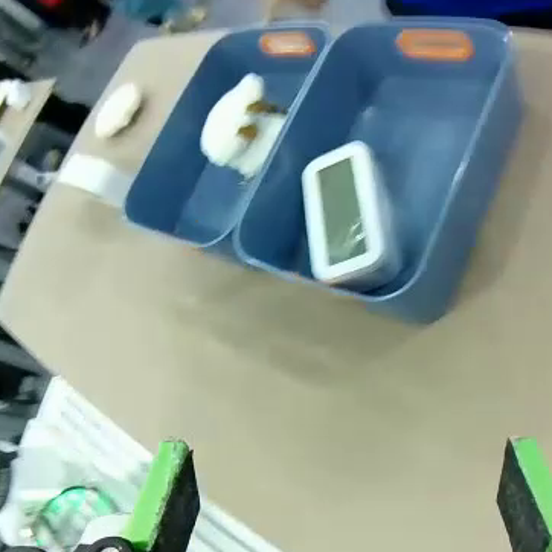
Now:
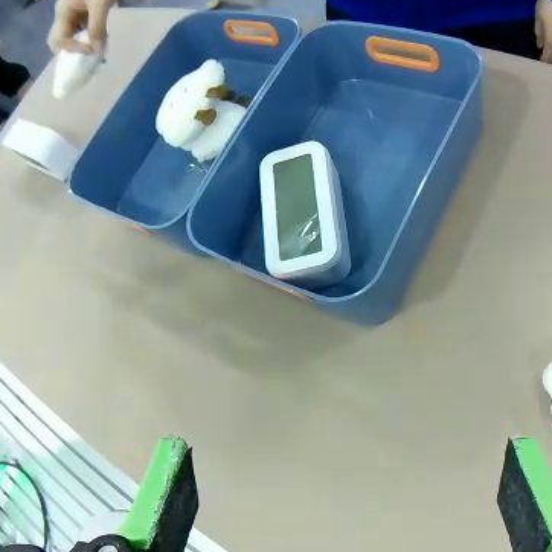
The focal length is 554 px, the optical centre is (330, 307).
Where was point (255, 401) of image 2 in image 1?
[314, 408]
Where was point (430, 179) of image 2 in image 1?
[468, 169]
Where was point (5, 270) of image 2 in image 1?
[71, 300]
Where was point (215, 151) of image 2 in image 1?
[259, 165]
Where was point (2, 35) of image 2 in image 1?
[60, 76]
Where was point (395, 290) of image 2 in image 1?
[443, 284]
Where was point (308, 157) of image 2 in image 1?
[349, 161]
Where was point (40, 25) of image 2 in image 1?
[98, 62]
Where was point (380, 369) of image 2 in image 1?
[436, 367]
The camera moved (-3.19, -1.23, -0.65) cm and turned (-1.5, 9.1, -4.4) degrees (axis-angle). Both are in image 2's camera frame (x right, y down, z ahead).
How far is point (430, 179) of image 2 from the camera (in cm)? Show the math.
In image 1: (468, 169)
Lens distortion: too large to triangulate
Depth ≈ 43.4 cm
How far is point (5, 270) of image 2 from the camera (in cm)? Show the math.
In image 1: (71, 300)
Lens distortion: too large to triangulate
Depth ≈ 70.7 cm
